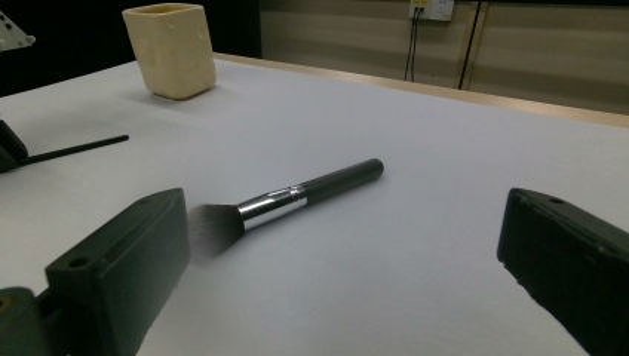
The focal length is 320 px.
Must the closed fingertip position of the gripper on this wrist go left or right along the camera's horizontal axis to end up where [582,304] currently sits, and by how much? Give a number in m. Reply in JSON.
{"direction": "right", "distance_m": 0.047}

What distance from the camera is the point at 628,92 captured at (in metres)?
1.162

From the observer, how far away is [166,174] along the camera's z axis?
0.960ft

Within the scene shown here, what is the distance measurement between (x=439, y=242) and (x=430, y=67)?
1387mm

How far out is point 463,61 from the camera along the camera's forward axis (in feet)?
4.444

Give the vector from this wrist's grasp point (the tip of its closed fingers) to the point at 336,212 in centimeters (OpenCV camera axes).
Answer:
(0.8, 2.0, 13.2)

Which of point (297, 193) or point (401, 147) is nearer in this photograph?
point (297, 193)

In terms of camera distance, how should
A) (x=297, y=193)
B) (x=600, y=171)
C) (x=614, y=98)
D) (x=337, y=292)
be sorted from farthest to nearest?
(x=614, y=98) > (x=600, y=171) > (x=297, y=193) > (x=337, y=292)

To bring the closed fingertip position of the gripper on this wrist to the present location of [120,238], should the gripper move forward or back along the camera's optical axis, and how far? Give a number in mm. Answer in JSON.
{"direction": "back", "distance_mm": 50}

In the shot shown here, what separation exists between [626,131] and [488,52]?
114.9 cm

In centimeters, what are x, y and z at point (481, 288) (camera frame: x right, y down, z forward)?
(9.7, 6.5, 18.6)

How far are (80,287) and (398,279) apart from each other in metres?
0.172

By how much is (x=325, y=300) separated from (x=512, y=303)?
0.341ft

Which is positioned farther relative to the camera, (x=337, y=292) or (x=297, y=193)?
(x=297, y=193)

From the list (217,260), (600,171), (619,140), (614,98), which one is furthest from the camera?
(614,98)

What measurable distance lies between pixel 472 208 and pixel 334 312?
13.7cm

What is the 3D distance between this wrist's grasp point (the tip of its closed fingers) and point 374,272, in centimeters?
10.4

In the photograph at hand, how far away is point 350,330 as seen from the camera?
0.169m

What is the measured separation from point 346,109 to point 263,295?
0.273 meters

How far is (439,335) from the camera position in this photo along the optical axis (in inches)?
6.47

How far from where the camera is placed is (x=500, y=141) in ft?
1.061

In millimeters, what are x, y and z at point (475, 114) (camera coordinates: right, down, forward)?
(190, -73, 377)

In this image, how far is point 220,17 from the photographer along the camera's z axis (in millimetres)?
1152

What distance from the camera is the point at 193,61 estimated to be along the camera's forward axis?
1.397ft

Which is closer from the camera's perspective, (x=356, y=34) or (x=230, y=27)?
(x=230, y=27)

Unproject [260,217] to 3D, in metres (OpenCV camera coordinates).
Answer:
(-0.037, 0.028, 0.225)

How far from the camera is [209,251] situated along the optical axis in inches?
8.11
